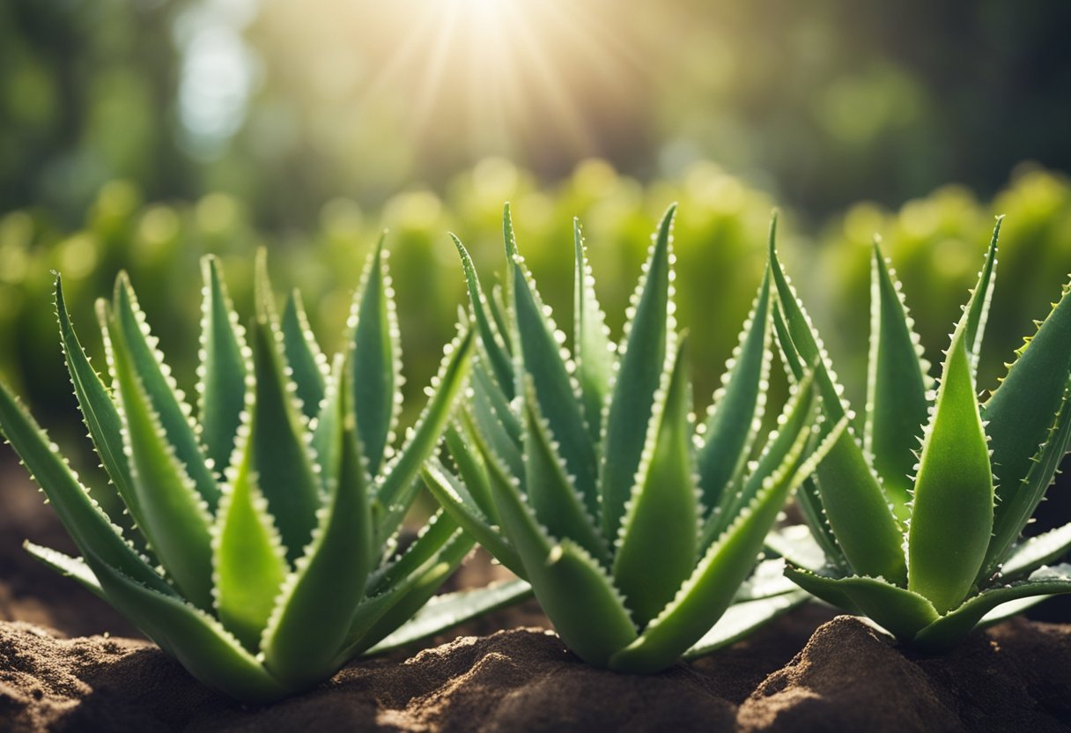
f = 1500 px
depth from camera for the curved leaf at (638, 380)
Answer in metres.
I'd estimate 1.275 m.
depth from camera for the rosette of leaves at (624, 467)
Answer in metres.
I'd estimate 1.266 m.
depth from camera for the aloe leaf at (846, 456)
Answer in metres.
I'd estimate 1.281 m.
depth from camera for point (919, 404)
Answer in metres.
I'd estimate 1.381 m.
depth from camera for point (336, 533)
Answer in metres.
I'd estimate 1.160 m.
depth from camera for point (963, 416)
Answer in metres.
I'd estimate 1.234 m.
